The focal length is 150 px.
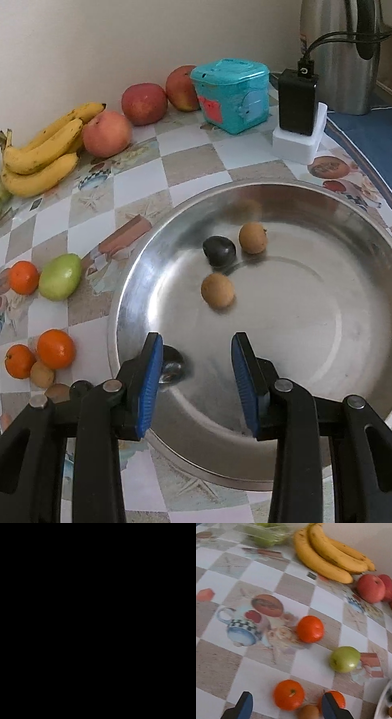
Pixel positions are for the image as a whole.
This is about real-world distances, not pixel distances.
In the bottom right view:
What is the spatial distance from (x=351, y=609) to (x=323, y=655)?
0.136 meters

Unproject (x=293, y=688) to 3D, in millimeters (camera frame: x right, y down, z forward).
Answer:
(0, 75, 158)

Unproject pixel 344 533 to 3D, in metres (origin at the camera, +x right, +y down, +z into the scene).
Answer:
(0.141, -0.256, 0.369)

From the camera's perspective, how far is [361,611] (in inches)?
12.61

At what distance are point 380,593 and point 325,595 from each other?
0.146 meters

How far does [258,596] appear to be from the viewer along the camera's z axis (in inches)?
9.67

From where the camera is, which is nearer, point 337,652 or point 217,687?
point 217,687

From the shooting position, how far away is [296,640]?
22.6cm

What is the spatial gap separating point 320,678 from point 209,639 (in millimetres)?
166

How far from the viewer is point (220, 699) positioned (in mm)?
147

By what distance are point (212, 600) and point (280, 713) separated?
194 mm

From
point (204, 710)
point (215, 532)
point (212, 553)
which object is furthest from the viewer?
point (215, 532)

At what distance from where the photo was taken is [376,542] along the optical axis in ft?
1.163

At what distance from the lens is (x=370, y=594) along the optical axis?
0.325 m

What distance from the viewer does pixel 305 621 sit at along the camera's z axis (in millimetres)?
212

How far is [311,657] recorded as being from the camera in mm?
219

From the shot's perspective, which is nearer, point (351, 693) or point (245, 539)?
point (351, 693)
